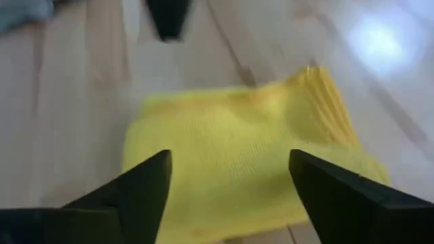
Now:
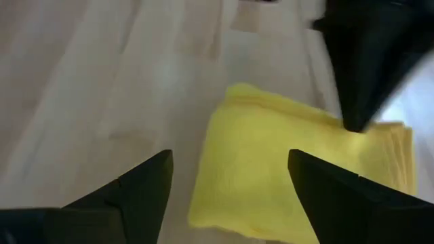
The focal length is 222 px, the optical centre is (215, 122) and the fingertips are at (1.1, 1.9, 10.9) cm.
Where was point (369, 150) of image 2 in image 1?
[291, 107]
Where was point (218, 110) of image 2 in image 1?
[132, 125]
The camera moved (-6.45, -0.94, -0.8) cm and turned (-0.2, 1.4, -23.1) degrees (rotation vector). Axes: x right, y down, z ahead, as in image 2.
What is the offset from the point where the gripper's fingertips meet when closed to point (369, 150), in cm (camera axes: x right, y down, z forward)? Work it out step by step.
In image 1: (291, 107)
Lens distortion: small
Without the rotation = (291, 107) rotated by (0.2, -1.4, 23.1) degrees = (285, 136)
Parallax in x = 285 − 369 = -84 px
Pixels from centre = 285 − 215 = 70 px
Depth = (focal length × move right − pixels from centre × move ahead) ÷ parallax = (222 × (-6.45) − 70 × (-0.8)) ÷ (-84) = (-1431.9 − (-56)) ÷ (-84) = -1375.9 ÷ (-84) = 16.4 cm
Right of the camera ≈ 11.6 cm
Down from the camera ≈ 2.1 cm
Offset = (right, down, depth) − fingertips = (11.6, 2.1, 16.4) − (1.1, 1.9, 10.9) = (10.5, 0.2, 5.5) cm
Between the fingers? no
